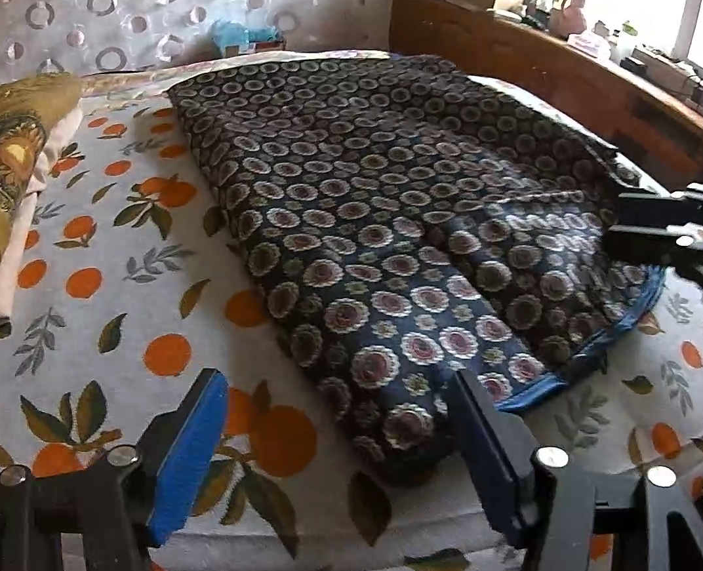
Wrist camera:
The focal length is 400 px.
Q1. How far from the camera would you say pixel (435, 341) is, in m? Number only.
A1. 0.14

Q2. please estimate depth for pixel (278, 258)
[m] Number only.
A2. 0.16

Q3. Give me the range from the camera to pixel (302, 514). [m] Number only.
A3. 0.11

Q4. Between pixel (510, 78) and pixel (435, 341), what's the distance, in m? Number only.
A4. 1.63

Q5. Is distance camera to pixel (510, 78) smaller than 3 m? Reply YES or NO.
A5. YES.

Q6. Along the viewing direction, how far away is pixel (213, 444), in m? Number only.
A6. 0.10

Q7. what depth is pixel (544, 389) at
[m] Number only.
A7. 0.14

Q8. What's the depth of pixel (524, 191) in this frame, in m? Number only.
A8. 0.23

